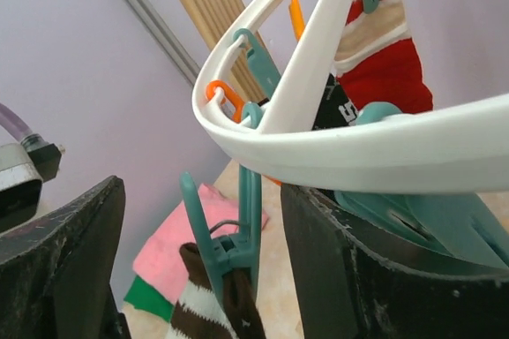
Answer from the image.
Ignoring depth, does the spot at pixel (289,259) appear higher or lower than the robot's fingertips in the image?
Lower.

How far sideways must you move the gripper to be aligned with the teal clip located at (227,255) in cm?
Right by 0.9 centimeters.

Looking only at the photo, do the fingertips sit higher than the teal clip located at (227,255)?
Yes.

